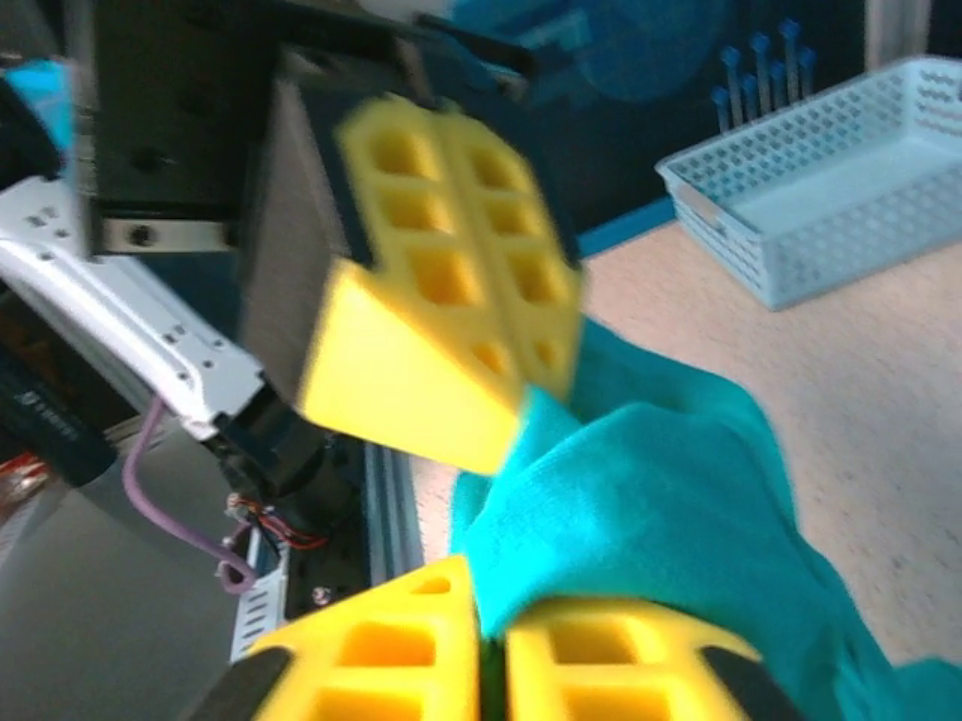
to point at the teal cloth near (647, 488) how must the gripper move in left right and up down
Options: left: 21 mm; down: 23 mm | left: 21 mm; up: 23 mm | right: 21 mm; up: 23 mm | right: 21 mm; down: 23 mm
right: 21 mm; up: 23 mm
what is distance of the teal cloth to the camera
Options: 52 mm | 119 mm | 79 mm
79 mm
